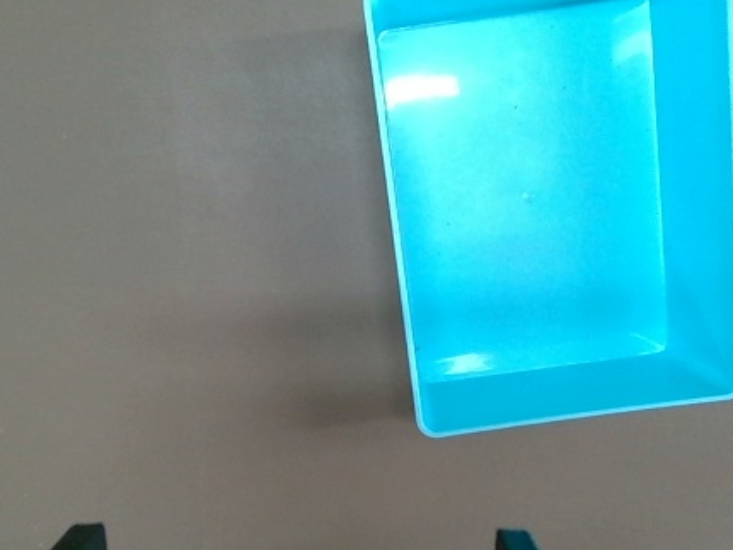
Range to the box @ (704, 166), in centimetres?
49.5 centimetres.
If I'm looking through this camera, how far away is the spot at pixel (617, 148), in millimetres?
554 millimetres or so.
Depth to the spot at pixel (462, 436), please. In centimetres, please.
It's roughly 58.2 centimetres from the lens.
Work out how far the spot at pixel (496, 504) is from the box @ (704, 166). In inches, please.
Roughly 13.0 inches in a straight line.
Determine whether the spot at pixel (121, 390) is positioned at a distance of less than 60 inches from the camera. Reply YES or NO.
YES
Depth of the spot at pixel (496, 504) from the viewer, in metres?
About 0.589 metres from the camera.
